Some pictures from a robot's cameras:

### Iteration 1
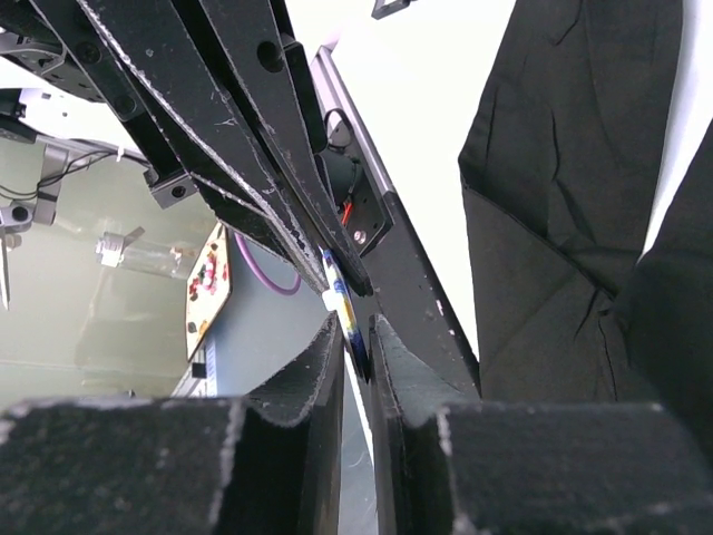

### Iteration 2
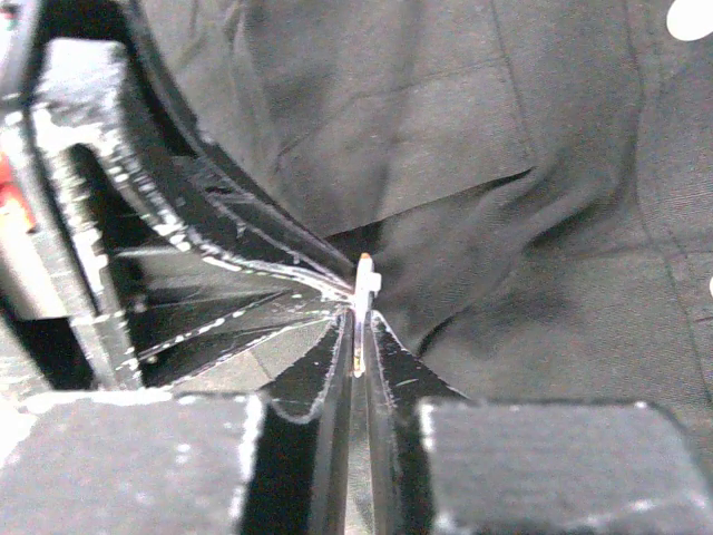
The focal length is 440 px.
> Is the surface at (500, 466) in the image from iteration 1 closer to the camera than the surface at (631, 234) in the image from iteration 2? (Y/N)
Y
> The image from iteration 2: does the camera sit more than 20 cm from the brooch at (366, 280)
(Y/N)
N
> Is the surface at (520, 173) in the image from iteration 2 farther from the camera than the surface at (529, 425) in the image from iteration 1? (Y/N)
Y
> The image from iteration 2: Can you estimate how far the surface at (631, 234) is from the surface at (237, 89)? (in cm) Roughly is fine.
15 cm
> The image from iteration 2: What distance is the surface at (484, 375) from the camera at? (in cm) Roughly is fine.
15 cm
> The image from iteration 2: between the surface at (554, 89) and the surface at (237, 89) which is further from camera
the surface at (237, 89)
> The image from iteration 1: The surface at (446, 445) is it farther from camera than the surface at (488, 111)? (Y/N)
N
